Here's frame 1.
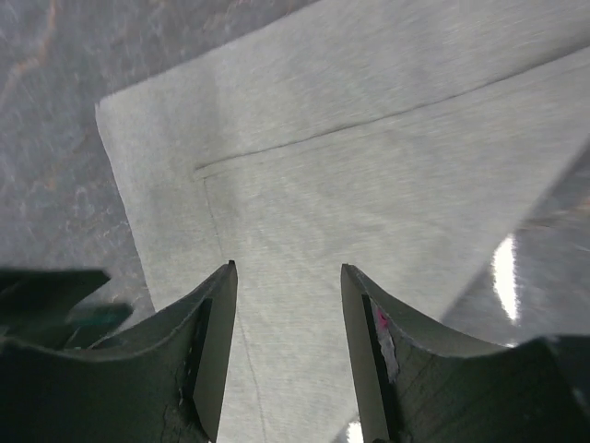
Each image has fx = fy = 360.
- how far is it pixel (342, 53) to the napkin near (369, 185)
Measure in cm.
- 11.1 centimeters
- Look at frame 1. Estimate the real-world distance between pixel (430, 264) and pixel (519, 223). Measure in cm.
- 7.3 centimeters
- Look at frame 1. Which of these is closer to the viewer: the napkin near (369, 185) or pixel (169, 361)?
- pixel (169, 361)
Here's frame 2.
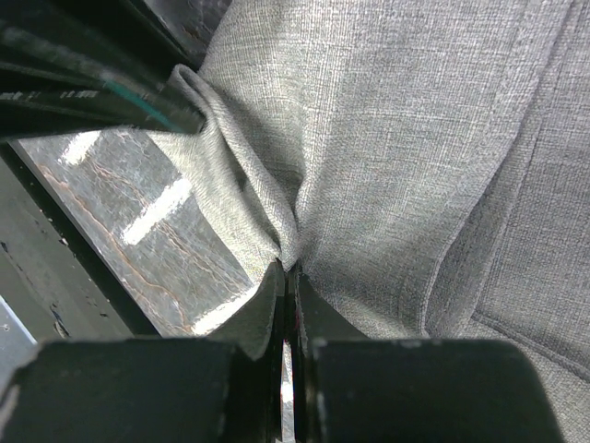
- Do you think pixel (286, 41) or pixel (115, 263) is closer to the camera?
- pixel (286, 41)
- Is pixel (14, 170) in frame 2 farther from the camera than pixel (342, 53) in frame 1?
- no
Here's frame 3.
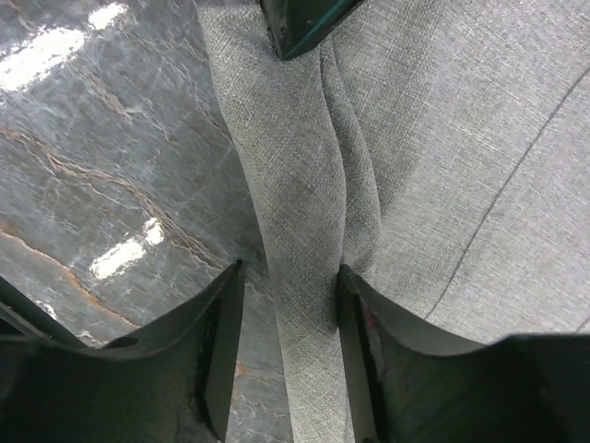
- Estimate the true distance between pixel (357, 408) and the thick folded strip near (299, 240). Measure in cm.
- 6.0 centimeters
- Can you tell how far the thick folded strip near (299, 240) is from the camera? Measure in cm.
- 13.6 centimeters
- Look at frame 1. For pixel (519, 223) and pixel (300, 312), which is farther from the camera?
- pixel (300, 312)
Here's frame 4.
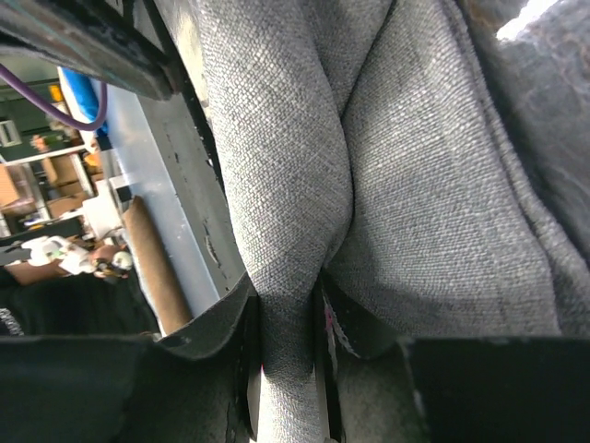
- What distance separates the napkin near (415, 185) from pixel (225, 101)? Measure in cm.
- 5.5 centimeters
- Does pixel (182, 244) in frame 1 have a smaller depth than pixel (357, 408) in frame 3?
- no
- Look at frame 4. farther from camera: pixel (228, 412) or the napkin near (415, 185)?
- the napkin near (415, 185)
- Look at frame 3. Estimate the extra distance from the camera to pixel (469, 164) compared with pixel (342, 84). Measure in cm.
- 2.7 centimeters
